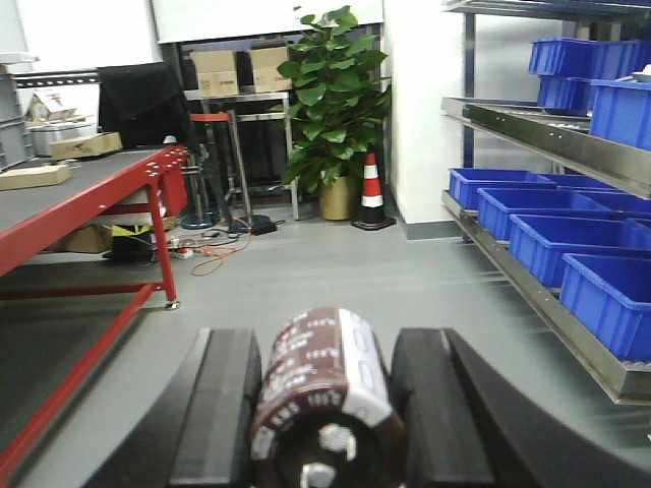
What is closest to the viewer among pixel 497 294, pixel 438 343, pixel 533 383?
pixel 438 343

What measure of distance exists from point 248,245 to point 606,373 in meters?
2.422

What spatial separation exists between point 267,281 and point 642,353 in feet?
6.262

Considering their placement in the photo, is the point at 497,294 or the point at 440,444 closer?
the point at 440,444

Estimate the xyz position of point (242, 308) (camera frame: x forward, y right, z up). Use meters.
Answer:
(2.504, -0.409, -0.403)

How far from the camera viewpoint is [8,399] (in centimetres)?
173.1

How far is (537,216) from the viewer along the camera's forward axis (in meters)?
2.074

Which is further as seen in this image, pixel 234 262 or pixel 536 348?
pixel 234 262

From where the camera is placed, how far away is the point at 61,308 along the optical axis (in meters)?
2.508

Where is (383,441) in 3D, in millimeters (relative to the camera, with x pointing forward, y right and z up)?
(89, 11, -38)

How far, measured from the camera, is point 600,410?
5.238 ft

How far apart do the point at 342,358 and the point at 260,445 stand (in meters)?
0.021

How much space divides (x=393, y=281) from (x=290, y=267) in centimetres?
64.7

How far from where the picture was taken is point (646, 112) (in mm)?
991

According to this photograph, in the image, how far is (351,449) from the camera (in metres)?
0.089

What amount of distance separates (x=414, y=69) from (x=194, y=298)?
1.840 m

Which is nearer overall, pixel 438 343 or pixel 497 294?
pixel 438 343

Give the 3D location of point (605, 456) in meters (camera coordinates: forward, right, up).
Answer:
(0.070, 0.039, -0.032)

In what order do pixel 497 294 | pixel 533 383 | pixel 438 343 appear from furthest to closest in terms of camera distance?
pixel 497 294, pixel 533 383, pixel 438 343

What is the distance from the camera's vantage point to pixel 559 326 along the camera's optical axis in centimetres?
166.6

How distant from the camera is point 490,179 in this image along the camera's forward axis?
276.3 centimetres

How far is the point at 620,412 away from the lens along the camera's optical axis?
1592 mm
